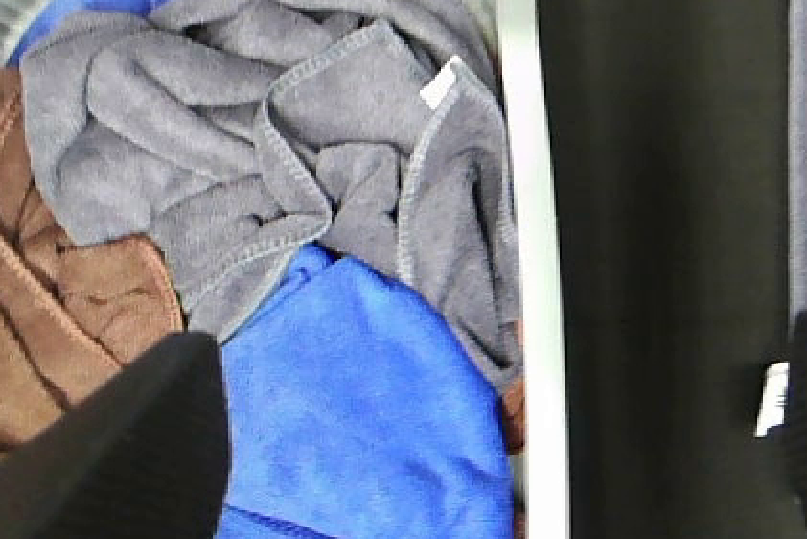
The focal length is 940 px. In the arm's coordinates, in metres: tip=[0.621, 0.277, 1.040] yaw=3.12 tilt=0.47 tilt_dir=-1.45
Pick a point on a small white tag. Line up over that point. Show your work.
Small white tag: pixel (769, 392)
Where the gripper would land: (519, 306)
Offset right in the picture ≈ 0.105 m
Offset up in the picture ≈ -0.045 m
Picture right, in the arm's axes = (cos(yaw), sin(yaw)) = (cos(3.12), sin(3.12)) = (-1.000, 0.022)
Picture up, in the arm's axes = (-sin(yaw), cos(yaw)) = (-0.022, -1.000)
Move = offset right × picture right + offset up × picture up = 0.105 × (-1.000, 0.022) + (-0.045) × (-0.022, -1.000) = (-0.104, 0.047) m
New position = tip + move = (0.621, 0.277) + (-0.104, 0.047) = (0.517, 0.324) m
Distance to move = √((-0.104)² + 0.047²) = 0.114 m
Lined up to begin with (within 0.02 m)? 0.114 ≥ 0.02, so no
